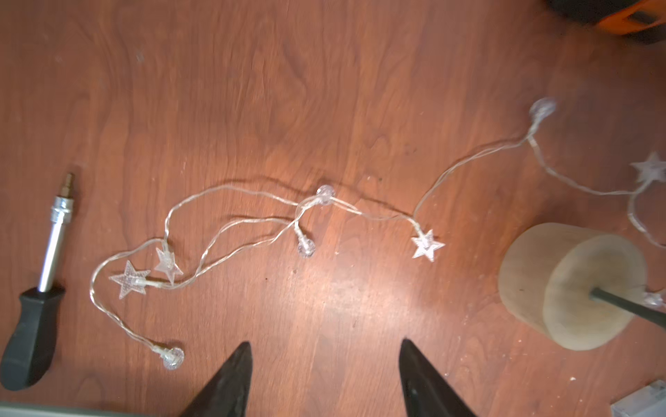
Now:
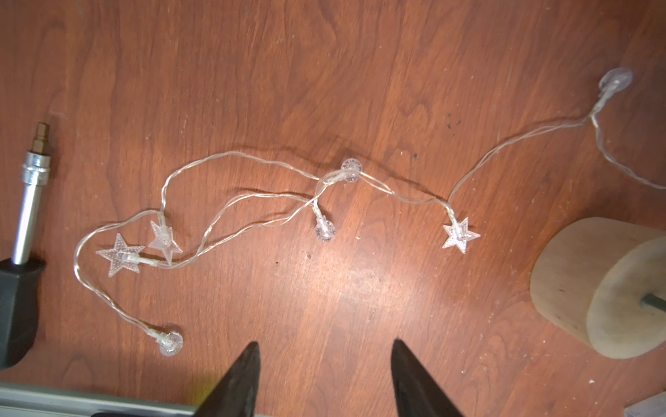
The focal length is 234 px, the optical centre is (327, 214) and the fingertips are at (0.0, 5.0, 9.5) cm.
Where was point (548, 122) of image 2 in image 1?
[492, 145]
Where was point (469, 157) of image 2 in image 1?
[427, 178]
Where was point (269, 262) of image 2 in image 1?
[259, 279]
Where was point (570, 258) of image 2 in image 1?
[525, 260]
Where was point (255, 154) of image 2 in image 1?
[243, 187]
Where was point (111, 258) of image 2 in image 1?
[122, 282]
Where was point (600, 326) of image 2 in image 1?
[557, 319]
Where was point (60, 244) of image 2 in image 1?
[78, 273]
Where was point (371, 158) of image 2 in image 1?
[343, 184]
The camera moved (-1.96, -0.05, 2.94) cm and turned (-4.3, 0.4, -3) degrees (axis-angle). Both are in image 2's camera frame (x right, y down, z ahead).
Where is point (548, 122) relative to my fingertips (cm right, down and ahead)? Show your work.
Same point in image 1: (492, 145)
Lens distortion: small
Corrected for the turn = (492, 145) rotated by (4.3, -0.4, 3) degrees = (497, 135)
Parallax in x = 497 - 548 = -51 px
Pixels from centre = 497 - 327 = 170 px
Depth = (focal length · move right - pixels from centre · move ahead) / parallax = (234 · (-1.96) - 170 · 2.94) / (-51) = (-458.64 - 499.8) / (-51) = -958.44 / (-51) = 18.8 cm
Right of the camera ≈ 17.8 cm
Down from the camera ≈ -7.0 cm
Offset = (right, down, depth) - fingertips = (17.8, -7.0, 18.8) - (0.0, 5.0, 9.5) = (17.8, -12.0, 9.3) cm
Between the fingers? no
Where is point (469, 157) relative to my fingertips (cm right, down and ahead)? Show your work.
Same point in image 1: (427, 178)
Lens distortion: small
Corrected for the turn = (427, 178) rotated by (4.3, -0.4, 3) degrees = (429, 165)
Parallax in x = 429 - 469 = -40 px
Pixels from centre = 429 - 327 = 102 px
Depth = (focal length · move right - pixels from centre · move ahead) / parallax = (234 · (-1.96) - 102 · 2.94) / (-40) = (-458.64 - 299.88) / (-40) = -758.52 / (-40) = 19.0 cm
Right of the camera ≈ 11.5 cm
Down from the camera ≈ -4.3 cm
Offset = (right, down, depth) - fingertips = (11.5, -4.3, 19.0) - (0.0, 5.0, 9.5) = (11.5, -9.3, 9.5) cm
Between the fingers? no
